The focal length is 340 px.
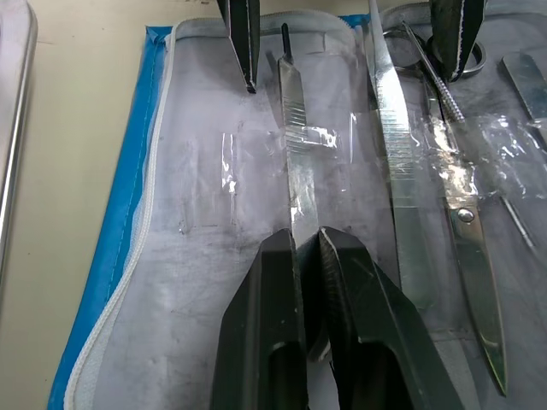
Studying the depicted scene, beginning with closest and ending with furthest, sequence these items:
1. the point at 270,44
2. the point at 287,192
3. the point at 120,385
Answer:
the point at 120,385 → the point at 287,192 → the point at 270,44

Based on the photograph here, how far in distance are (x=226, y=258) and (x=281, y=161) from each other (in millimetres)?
38

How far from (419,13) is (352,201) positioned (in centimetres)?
9.6

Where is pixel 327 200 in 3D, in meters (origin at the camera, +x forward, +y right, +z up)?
(0.109, 0.017, 0.001)

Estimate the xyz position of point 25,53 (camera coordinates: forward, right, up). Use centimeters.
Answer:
(15.3, -11.4, 6.9)

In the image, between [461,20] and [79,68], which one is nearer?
[461,20]

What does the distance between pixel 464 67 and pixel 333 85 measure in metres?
0.052

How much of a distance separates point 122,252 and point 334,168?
7.6 centimetres

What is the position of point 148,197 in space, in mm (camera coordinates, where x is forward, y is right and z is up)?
(116, -44, 2)

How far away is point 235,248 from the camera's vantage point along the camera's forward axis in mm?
106

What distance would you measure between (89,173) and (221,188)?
2.15 inches

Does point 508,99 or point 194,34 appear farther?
point 194,34

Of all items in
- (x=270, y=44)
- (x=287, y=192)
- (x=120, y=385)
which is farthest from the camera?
(x=270, y=44)

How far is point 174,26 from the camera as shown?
150 mm

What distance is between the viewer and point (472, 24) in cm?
11.7

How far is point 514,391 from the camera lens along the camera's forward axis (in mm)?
85

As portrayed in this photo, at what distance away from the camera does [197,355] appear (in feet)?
0.304

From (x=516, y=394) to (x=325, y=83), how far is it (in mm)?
114

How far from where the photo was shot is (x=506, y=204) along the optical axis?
0.348 feet

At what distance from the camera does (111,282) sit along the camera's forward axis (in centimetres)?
10.6

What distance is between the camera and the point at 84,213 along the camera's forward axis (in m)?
0.121

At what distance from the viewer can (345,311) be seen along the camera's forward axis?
6.4 centimetres

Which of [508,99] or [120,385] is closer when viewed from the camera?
[120,385]
